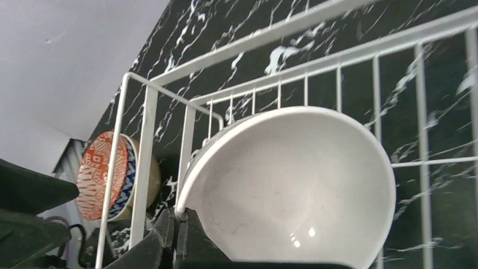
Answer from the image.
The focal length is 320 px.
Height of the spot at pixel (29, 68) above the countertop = 5 inches
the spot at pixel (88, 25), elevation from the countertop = 3 inches
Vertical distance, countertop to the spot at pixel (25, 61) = 6 inches
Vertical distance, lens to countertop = 11 inches
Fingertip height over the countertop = 7 inches
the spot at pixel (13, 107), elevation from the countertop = 5 inches
